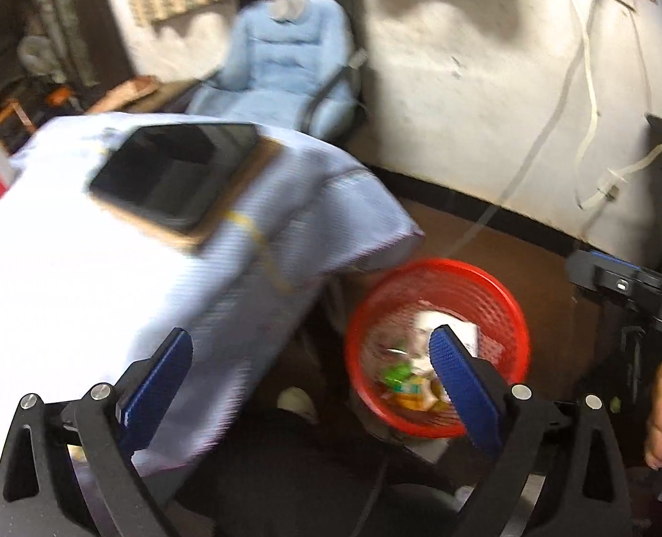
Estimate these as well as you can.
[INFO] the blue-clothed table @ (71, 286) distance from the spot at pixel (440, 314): 37.5 centimeters
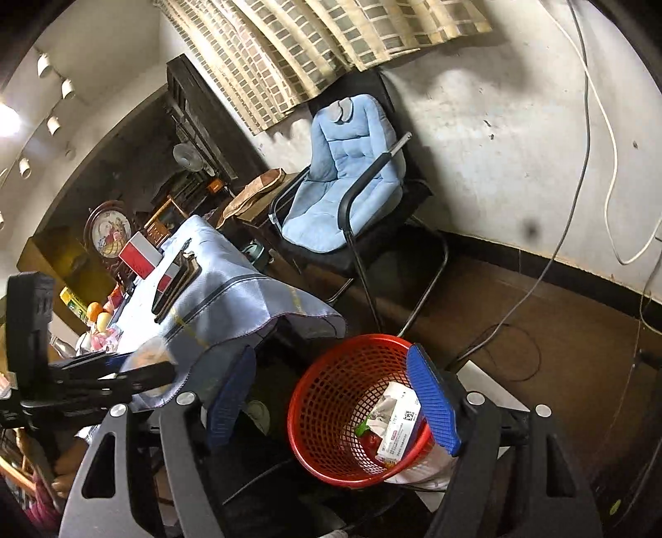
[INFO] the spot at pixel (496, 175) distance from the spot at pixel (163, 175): 437.5 centimeters
